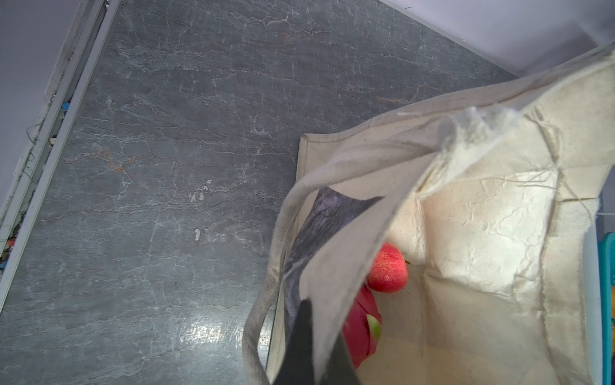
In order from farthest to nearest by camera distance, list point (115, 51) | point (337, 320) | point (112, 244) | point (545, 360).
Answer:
point (115, 51) > point (112, 244) > point (545, 360) > point (337, 320)

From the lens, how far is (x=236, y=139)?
1.046 feet

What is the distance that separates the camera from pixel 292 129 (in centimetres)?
34.6

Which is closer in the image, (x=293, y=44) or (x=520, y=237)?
(x=520, y=237)

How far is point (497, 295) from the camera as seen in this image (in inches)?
10.04

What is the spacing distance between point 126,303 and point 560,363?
464mm

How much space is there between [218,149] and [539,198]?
37.0 centimetres

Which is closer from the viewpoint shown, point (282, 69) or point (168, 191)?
point (168, 191)

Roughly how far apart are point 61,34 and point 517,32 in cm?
81.3

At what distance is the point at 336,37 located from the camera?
0.391 m

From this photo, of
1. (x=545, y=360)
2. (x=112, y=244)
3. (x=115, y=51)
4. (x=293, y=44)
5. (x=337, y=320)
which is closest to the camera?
(x=337, y=320)

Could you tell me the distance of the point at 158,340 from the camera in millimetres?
264

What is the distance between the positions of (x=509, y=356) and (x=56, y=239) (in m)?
0.499

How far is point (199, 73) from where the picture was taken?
12.42 inches

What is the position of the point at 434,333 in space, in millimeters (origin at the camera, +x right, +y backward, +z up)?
(151, -264, -165)

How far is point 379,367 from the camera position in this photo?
0.282 meters

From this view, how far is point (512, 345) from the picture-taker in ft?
0.712

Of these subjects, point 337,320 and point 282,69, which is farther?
point 282,69

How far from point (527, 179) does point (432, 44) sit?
0.383 metres

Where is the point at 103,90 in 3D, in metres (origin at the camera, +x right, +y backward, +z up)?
(-0.271, -0.280, 0.120)

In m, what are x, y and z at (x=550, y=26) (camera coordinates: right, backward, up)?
(0.502, -0.452, 0.320)

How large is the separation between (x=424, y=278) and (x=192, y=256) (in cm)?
31.6

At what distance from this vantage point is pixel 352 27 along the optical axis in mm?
405
